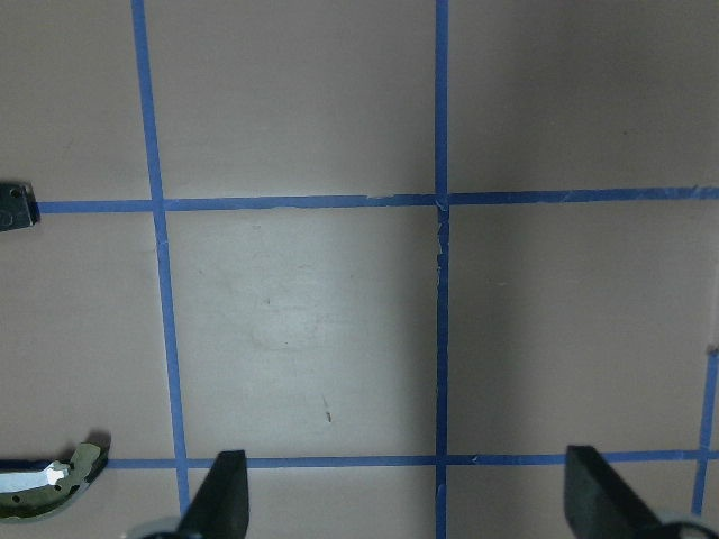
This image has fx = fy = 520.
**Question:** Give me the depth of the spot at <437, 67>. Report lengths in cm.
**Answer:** 41.7 cm.

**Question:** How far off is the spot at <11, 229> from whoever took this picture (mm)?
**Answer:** 434 mm.

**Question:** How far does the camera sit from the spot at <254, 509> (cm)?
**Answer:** 49.4 cm.

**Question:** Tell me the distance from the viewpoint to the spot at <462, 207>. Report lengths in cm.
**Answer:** 43.8 cm.

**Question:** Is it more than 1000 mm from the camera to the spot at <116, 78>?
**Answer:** No.

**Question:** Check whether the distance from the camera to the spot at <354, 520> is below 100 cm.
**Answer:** Yes.

